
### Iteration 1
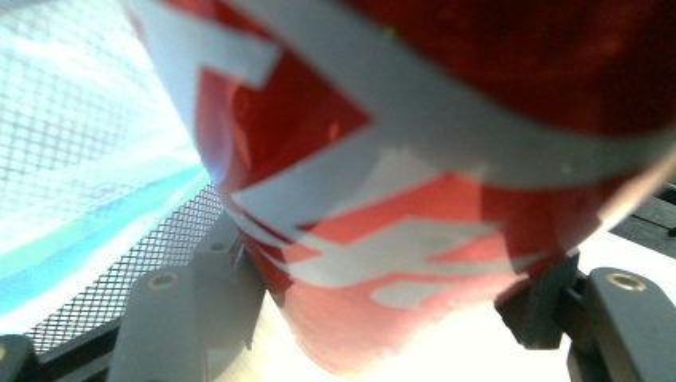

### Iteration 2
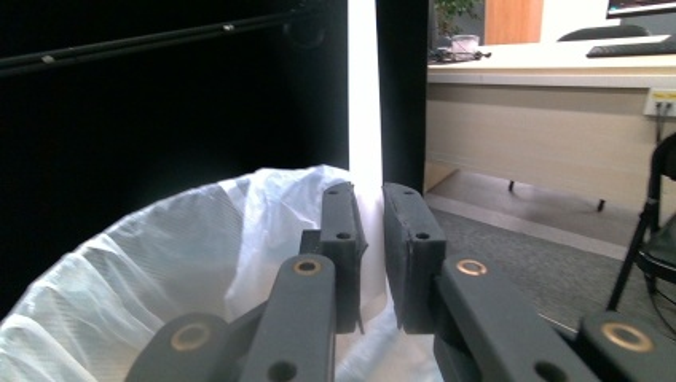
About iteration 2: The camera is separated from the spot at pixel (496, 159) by 166.3 centimeters.
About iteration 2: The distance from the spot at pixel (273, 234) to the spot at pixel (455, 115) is 162.5 centimeters.
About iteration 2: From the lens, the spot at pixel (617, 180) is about 132.9 centimeters away.
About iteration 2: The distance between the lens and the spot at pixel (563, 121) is 137.8 centimeters.
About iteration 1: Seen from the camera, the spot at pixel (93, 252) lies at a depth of 12.3 centimeters.
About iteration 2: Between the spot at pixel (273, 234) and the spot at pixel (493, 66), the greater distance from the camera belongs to the spot at pixel (493, 66).
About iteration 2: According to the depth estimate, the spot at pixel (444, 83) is 169.3 centimeters from the camera.
